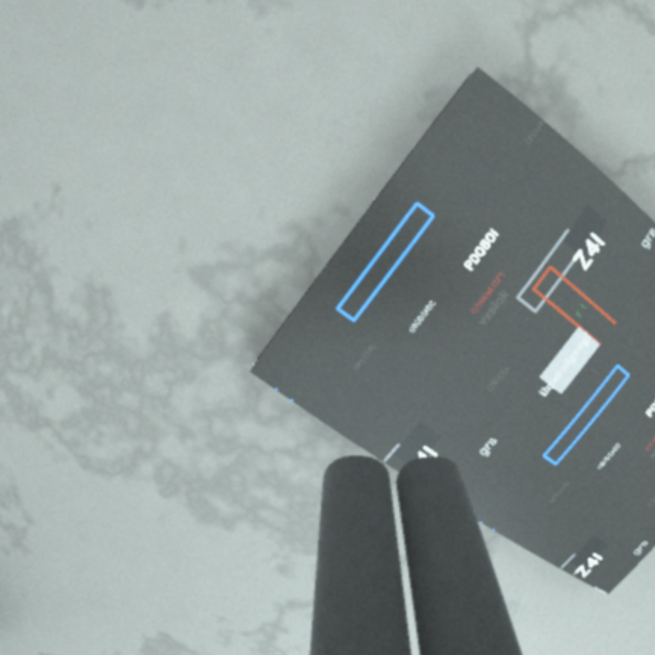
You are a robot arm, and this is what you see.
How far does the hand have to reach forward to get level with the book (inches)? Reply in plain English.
3.4 inches ahead.
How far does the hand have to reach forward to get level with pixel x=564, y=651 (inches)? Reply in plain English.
3.6 inches ahead.
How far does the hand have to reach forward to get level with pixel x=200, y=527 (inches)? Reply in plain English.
3.8 inches ahead.
